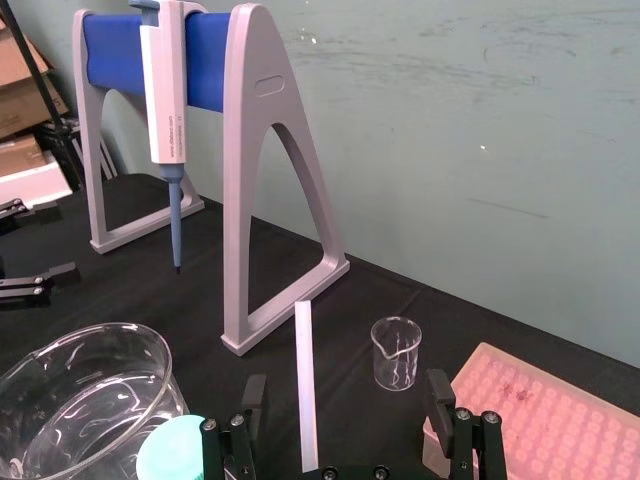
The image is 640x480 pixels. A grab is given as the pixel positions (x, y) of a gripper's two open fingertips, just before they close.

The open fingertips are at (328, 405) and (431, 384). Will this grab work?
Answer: No

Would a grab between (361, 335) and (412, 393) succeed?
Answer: Yes

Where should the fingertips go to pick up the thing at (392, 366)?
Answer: [[358, 355], [432, 362]]

